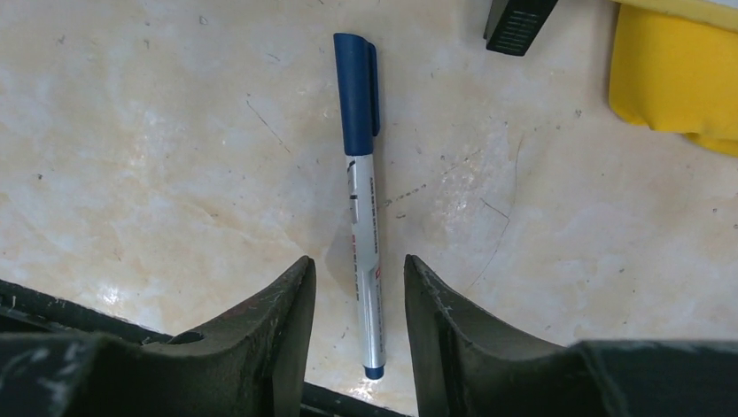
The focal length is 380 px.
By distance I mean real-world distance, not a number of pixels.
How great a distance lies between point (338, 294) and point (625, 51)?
0.14m

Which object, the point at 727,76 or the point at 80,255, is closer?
the point at 727,76

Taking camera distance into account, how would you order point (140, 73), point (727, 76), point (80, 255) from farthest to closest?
point (80, 255)
point (140, 73)
point (727, 76)

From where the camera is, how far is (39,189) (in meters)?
0.15

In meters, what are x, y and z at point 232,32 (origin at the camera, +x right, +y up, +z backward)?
(-0.049, 0.064, -0.138)

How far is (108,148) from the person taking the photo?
15.0 centimetres

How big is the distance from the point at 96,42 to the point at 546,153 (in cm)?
17.4

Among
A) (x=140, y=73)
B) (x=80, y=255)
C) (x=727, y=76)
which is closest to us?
(x=727, y=76)

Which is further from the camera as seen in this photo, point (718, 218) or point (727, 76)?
point (718, 218)

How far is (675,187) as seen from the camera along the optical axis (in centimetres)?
15.2

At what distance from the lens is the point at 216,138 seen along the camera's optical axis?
0.488 ft

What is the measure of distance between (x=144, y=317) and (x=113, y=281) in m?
0.02

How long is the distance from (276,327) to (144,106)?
0.370ft

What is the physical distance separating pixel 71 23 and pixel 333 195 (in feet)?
0.37

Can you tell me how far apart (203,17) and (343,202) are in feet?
0.28

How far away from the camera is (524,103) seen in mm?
144

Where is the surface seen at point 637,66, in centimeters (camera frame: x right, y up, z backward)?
(8.7, 4.6, -12.3)

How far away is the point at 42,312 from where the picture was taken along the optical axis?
174mm

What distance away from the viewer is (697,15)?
11.0cm

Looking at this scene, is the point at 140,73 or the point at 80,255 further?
the point at 80,255

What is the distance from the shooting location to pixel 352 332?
17.3 centimetres

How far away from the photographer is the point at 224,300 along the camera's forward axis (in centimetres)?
16.9

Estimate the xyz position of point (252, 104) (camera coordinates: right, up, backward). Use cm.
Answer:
(-4.4, 3.9, -14.5)
